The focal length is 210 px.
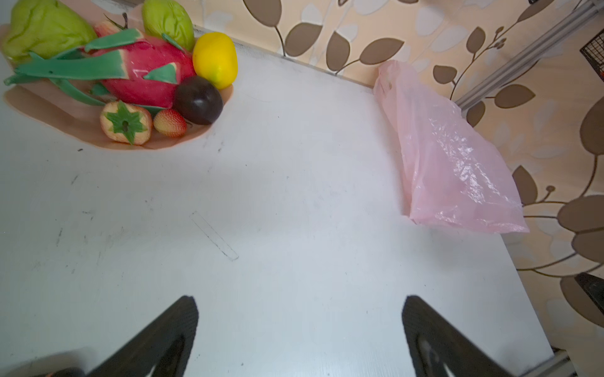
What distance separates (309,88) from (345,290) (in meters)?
0.428

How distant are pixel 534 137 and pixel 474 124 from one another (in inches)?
6.87

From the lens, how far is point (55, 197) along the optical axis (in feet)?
0.827

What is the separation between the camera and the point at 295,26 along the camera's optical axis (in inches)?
19.60

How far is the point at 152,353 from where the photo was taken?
6.7cm

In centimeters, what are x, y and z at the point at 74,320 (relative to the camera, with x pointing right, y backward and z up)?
(-24.0, -22.1, -13.1)

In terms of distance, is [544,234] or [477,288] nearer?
[477,288]

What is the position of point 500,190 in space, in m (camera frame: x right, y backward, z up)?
(0.486, -0.513, -0.005)

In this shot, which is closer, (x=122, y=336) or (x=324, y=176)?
(x=122, y=336)

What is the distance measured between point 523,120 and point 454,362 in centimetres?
89.1

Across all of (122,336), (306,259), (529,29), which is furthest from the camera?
(529,29)

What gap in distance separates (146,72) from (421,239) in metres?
0.568

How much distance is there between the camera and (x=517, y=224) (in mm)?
499

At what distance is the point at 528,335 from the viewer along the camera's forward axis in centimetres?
50.1

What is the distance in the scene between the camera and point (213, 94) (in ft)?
0.942

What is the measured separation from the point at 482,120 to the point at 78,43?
102.9cm

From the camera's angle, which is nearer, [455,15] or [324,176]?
[324,176]

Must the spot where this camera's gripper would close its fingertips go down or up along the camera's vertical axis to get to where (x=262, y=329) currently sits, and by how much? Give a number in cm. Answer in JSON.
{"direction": "down", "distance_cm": 12.9}

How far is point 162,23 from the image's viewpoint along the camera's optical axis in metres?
0.295

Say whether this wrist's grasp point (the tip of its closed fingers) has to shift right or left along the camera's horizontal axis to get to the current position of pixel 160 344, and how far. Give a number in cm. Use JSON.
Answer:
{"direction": "left", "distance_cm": 4.7}

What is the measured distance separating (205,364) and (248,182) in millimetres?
235

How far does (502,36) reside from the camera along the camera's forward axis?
582 millimetres

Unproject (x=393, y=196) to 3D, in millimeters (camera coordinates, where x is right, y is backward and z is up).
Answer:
(216, -493, -18)

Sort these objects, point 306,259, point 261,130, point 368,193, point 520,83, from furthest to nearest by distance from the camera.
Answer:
1. point 520,83
2. point 368,193
3. point 261,130
4. point 306,259

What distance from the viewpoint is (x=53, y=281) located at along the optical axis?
226mm

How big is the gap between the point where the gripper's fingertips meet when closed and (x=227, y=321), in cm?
23.3

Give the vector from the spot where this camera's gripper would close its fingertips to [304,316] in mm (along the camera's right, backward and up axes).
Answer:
(6, -221, -129)
